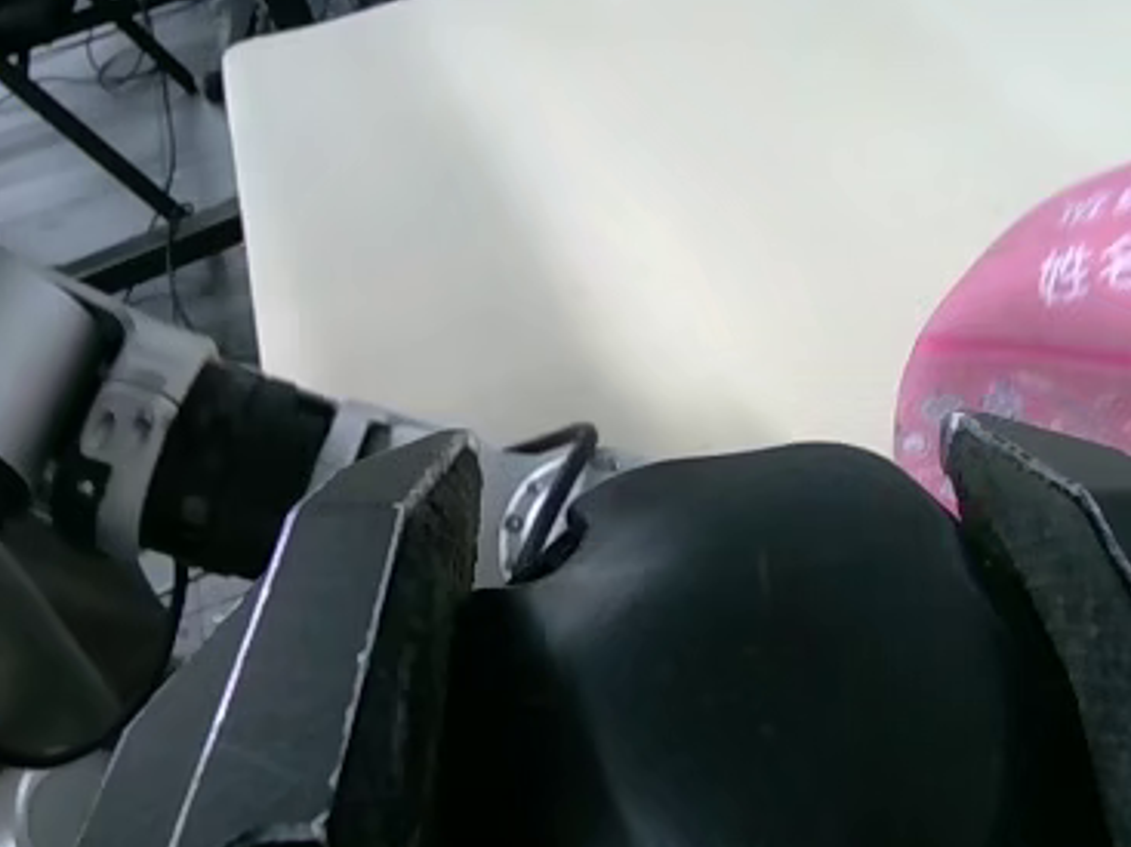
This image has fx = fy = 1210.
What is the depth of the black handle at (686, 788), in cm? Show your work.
Actual size ≈ 4.1 cm
Opposite edges: (445, 788), (1092, 788)
Size in the image = 1092 - 445 = 647 px
Distance = focal length × actual size / size in the image = 1210 × 4.1 / 647 = 7.7 cm
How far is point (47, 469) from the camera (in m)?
0.33
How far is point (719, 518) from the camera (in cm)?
8.5
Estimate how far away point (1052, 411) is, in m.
0.31
